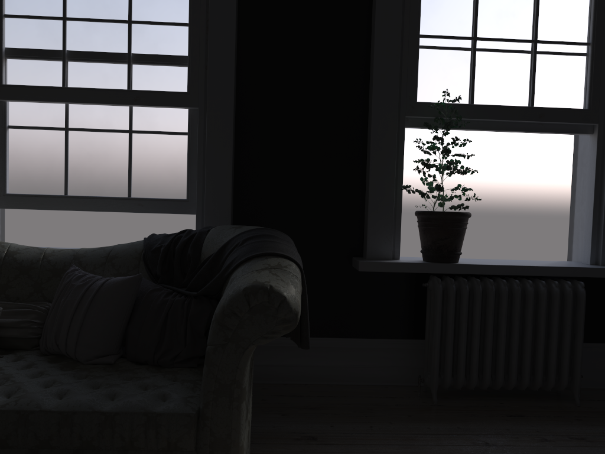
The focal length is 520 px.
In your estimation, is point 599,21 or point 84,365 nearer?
point 84,365

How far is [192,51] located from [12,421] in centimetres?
248

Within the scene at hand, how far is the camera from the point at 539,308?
3.45 m

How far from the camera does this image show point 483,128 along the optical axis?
3.68 meters

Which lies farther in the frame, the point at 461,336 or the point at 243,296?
the point at 461,336

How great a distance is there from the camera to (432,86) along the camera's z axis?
3.62 m

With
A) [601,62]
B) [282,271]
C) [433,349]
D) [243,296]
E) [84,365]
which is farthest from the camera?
[601,62]

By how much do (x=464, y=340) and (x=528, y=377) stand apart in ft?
1.65

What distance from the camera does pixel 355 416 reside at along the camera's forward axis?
316 centimetres

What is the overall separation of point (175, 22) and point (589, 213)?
125 inches

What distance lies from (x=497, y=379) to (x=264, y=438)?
1624 millimetres

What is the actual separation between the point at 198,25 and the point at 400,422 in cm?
284

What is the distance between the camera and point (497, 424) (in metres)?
3.12

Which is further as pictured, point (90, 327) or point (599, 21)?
point (599, 21)

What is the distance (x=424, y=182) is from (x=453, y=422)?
1.58 m

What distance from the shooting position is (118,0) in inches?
137

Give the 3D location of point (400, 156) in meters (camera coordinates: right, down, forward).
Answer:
(0.68, -0.55, 3.61)

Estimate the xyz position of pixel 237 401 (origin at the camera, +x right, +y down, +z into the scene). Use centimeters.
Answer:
(-25, 64, 206)

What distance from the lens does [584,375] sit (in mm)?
3827

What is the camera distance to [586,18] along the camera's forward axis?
365 cm

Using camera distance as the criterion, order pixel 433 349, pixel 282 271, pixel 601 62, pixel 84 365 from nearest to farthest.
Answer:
pixel 282 271 → pixel 84 365 → pixel 433 349 → pixel 601 62

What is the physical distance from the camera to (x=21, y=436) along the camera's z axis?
6.67 feet

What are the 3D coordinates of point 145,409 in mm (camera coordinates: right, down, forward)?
(-621, 682, 2074)
